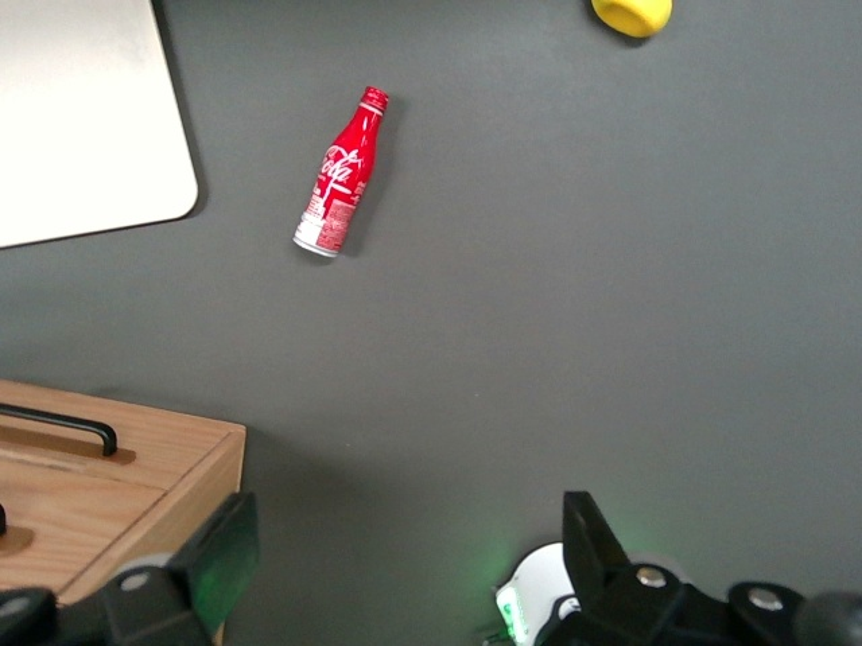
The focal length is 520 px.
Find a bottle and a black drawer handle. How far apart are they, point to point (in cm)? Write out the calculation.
Bottle: pixel (348, 162), depth ≈ 57.1 cm
Black drawer handle: pixel (16, 411), depth ≈ 54.3 cm
Offset in the image plane ≈ 44.0 cm
Depth offset = 57.1 - 54.3 = 2.8 cm
Total distance = sqrt(offset in the image plane^2 + depth offset^2) = sqrt(44.0^2 + 2.8^2) = 44.1 cm
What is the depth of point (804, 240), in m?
0.633
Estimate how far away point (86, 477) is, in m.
0.499
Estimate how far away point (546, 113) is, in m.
0.600
